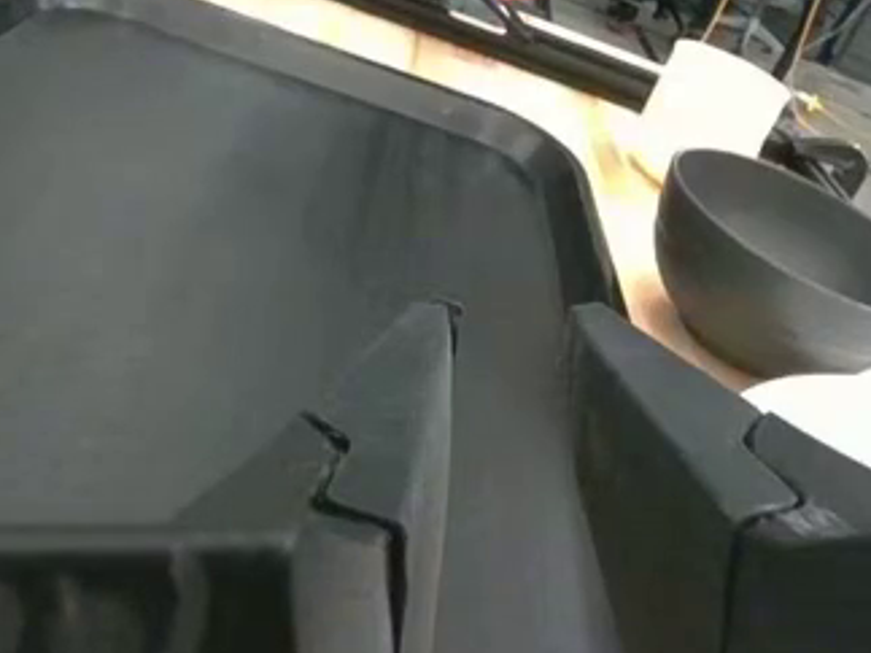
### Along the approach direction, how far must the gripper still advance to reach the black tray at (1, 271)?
~18.9 centimeters.

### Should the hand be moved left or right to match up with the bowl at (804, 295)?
Right.

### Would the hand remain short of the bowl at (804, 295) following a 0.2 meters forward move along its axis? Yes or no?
Yes.

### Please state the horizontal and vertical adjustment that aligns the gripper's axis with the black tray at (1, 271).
Left: 16.6 centimeters / down: 7.7 centimeters.

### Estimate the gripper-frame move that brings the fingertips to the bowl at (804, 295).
Right: 15.2 centimeters / down: 11.9 centimeters / forward: 25.4 centimeters.

